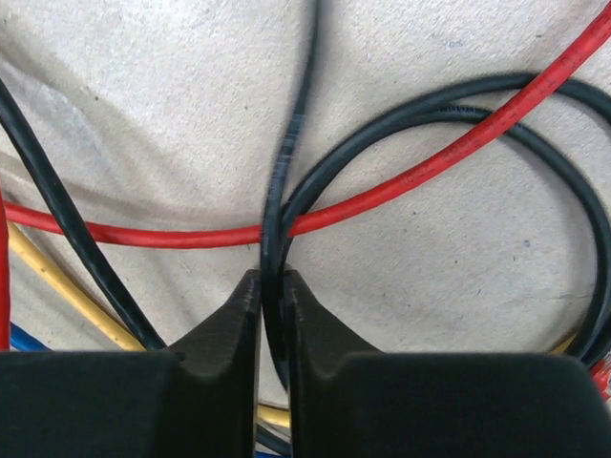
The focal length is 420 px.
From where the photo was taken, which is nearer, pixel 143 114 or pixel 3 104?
pixel 3 104

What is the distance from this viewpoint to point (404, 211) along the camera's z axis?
5.58 inches

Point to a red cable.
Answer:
(437, 159)

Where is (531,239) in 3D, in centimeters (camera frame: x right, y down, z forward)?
(7.7, 0.3, 14.6)

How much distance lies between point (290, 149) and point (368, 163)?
25 millimetres

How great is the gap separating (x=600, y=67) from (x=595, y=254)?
63 mm

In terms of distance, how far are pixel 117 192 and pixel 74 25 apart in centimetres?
5.2

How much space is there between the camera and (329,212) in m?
0.136

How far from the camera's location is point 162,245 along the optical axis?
13.8cm

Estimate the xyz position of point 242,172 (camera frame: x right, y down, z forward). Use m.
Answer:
(-0.021, -0.019, 0.135)

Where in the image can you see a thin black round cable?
(279,168)

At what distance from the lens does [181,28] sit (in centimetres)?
11.6

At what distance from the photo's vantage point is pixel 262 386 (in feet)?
0.584

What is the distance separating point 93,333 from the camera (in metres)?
0.164

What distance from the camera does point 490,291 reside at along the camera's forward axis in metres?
0.156

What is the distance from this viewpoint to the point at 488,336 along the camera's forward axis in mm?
165

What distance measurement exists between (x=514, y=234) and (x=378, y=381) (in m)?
0.131
